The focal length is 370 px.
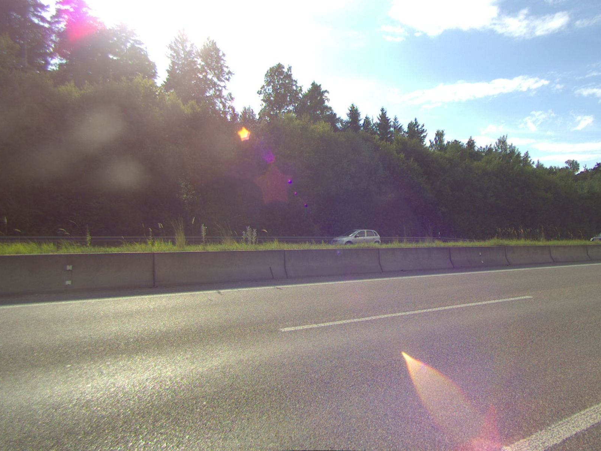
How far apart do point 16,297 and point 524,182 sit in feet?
196

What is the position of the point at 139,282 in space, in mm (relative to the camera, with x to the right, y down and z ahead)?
(-3792, 1306, 9004)

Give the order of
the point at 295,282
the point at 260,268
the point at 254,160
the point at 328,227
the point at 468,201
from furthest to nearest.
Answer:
the point at 468,201 > the point at 328,227 > the point at 254,160 > the point at 260,268 > the point at 295,282

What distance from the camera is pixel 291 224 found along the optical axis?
1353 inches

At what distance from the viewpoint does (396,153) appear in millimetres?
42754

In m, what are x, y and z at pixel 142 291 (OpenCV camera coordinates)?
(-3.43, 1.38, 8.32)

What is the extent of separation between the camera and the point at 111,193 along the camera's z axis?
30.4 metres

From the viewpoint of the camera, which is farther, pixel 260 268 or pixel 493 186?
pixel 493 186

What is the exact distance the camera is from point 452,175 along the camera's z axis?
43.6 m

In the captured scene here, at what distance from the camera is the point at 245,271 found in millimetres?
10254

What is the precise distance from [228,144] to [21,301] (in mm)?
25544

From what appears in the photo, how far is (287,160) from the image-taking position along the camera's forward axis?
33.5 meters

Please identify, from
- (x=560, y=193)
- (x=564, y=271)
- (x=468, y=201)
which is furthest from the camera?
(x=560, y=193)

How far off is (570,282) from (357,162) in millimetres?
30517

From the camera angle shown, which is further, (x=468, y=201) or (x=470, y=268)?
(x=468, y=201)

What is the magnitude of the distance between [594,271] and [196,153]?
27174 mm

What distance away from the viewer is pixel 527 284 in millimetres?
9346

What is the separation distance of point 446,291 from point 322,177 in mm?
31424

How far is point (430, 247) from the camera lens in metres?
13.6

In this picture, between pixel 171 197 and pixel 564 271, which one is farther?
pixel 171 197

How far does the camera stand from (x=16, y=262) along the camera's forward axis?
810cm

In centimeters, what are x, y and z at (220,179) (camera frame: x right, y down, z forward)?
(-655, -368, 3094)

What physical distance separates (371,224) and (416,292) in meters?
31.4
